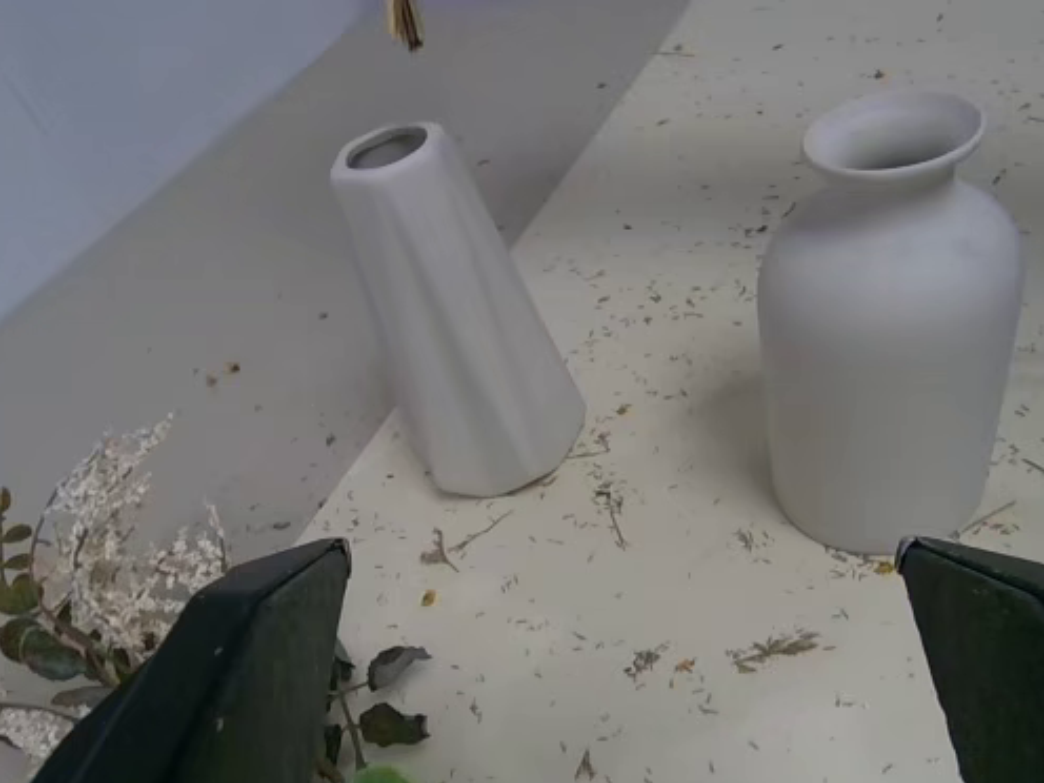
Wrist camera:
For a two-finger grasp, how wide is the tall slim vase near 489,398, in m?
0.055 meters
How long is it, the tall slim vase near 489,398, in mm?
143 millimeters
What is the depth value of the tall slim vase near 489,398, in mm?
317 millimeters
